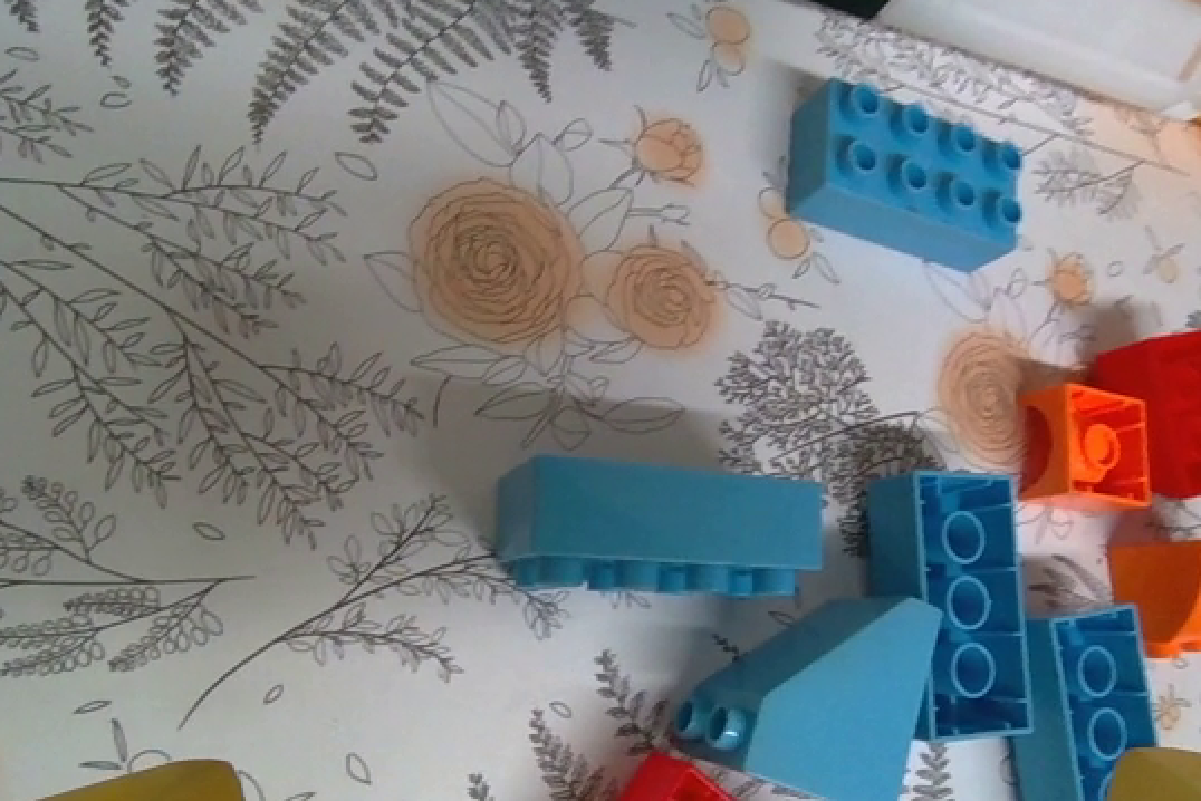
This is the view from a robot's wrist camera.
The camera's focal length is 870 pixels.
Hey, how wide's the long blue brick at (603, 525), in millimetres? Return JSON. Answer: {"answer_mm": 24}
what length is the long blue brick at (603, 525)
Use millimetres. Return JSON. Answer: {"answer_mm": 67}
